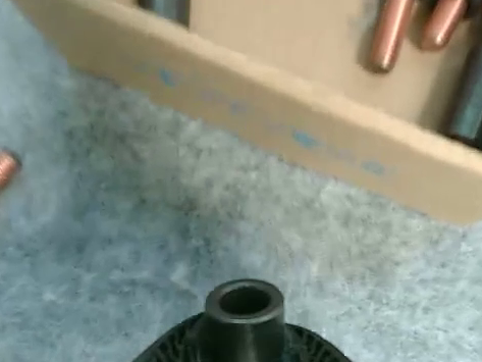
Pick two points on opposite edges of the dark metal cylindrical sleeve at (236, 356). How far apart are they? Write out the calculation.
True span ≈ 1.7 cm
Endpoints: (212, 356), (282, 356)
Span in the image = 282 - 212 = 70 px
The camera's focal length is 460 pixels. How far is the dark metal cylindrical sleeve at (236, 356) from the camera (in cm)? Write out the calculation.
Distance from the camera = focal length × true span / span in the image = 460 × 1.7 / 70 = 11.2 cm
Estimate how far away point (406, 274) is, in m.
0.160
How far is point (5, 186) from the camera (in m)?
0.163
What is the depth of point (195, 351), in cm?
11.2
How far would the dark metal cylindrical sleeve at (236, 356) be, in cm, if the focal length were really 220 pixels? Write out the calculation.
Distance from the camera = focal length × true span / span in the image = 220 × 1.7 / 70 = 5.3 cm
